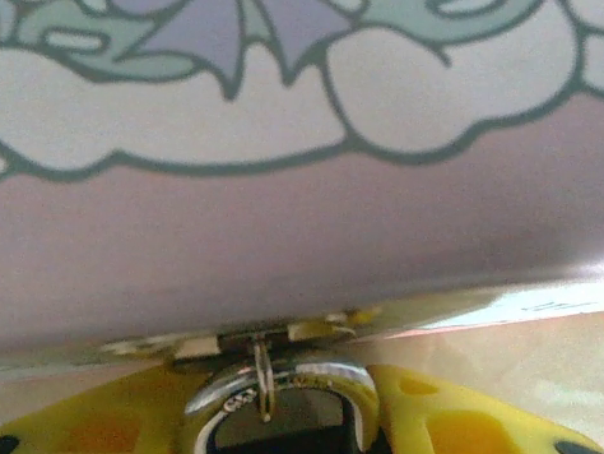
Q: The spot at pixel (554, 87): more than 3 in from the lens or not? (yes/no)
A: no
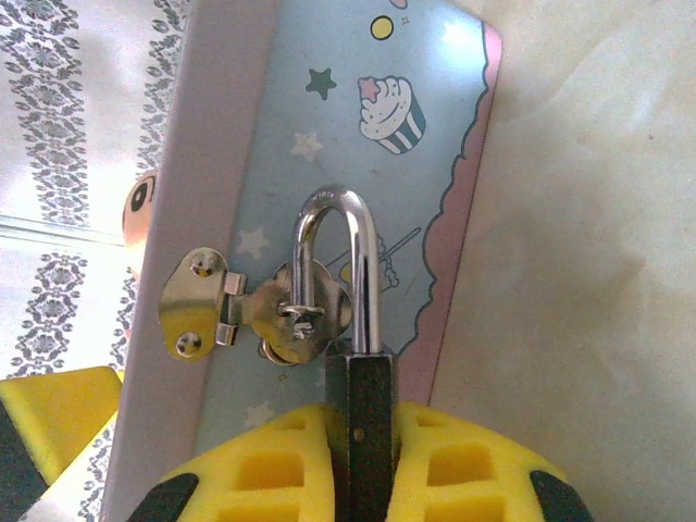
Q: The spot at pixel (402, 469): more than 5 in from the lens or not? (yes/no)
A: no
